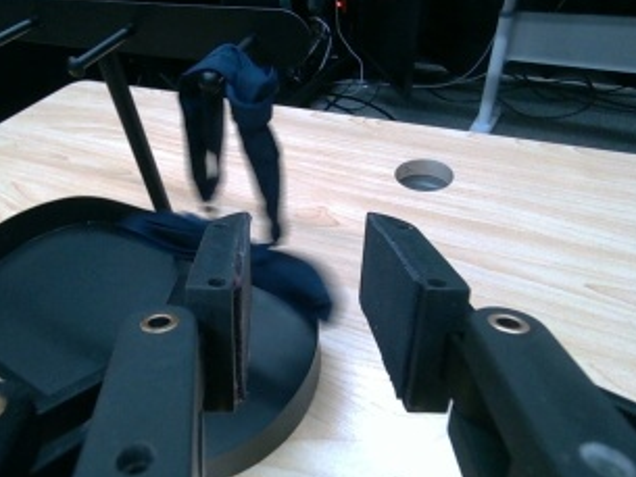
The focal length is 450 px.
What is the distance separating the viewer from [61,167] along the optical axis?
1.534ft

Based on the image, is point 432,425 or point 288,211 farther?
point 288,211

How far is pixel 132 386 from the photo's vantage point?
0.055 meters

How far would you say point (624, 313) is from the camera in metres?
0.295

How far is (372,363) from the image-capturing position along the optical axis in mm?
276

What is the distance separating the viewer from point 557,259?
1.082ft

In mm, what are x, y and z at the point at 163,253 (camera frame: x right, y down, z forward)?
(-124, 12, 352)

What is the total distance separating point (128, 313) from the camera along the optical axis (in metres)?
0.309

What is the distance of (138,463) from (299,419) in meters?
0.213

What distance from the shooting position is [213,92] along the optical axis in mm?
172

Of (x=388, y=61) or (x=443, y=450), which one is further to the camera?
(x=388, y=61)

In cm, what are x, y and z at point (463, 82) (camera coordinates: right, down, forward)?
(58.5, -63.4, 189.5)

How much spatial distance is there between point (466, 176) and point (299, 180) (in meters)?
0.145

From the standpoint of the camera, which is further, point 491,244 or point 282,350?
point 491,244

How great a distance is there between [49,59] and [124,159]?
73.1 cm

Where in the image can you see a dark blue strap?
[236, 111]

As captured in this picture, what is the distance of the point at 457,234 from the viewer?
13.94 inches

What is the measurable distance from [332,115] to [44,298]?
0.340 m
